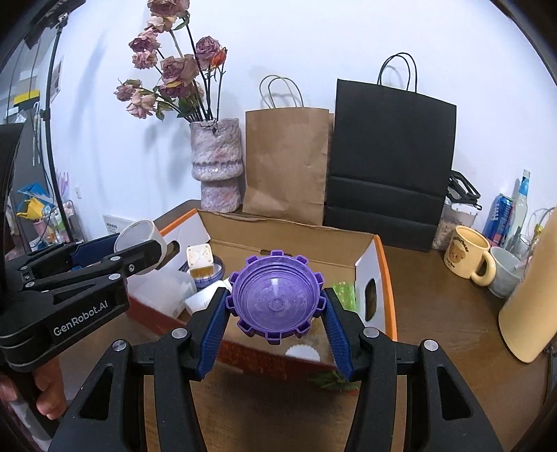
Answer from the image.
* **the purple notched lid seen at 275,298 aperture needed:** 0.05m
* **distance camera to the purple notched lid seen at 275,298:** 0.12m
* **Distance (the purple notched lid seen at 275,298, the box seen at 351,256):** 0.25m
